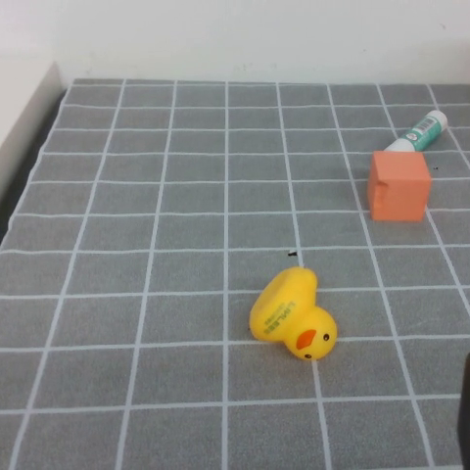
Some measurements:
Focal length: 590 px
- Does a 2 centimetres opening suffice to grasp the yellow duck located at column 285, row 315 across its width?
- no
